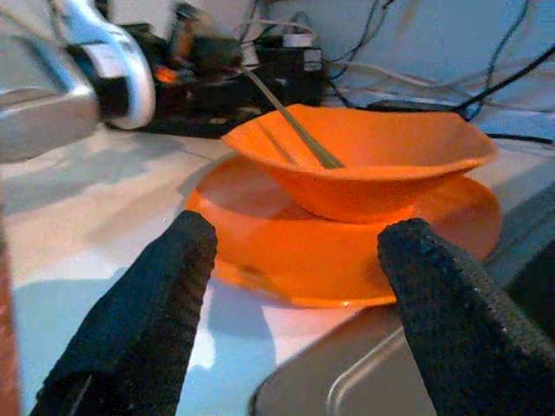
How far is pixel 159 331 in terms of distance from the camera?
2.51 inches

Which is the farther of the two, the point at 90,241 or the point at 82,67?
the point at 90,241

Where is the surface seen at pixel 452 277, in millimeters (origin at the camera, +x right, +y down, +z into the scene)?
(36, 15, 71)

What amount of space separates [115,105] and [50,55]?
0.044 meters

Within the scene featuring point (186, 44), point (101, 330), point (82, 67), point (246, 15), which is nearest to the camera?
point (101, 330)

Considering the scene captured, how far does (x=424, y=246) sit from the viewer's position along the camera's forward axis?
8.2 centimetres

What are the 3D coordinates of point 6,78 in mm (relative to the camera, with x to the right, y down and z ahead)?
(-144, -67, 184)

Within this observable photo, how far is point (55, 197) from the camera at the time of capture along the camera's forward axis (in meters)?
0.338

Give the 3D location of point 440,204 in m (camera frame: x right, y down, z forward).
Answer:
(0.123, 0.001, 0.260)

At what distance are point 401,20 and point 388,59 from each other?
5.7 cm

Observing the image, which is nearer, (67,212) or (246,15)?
(67,212)

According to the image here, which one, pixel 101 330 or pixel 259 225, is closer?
pixel 101 330

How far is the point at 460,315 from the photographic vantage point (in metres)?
0.067

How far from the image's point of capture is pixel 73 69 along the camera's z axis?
21.0cm

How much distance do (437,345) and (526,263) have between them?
0.666 ft

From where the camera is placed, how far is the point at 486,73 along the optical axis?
43.7 centimetres

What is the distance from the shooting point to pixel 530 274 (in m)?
0.224

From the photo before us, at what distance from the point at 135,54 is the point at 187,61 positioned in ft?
0.137

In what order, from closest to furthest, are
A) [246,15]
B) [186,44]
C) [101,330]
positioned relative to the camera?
[101,330], [186,44], [246,15]

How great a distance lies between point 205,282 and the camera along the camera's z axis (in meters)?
0.094

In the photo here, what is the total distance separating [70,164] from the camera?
0.425 m

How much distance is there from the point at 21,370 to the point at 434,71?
21.52 inches

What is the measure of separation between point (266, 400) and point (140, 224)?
0.187m
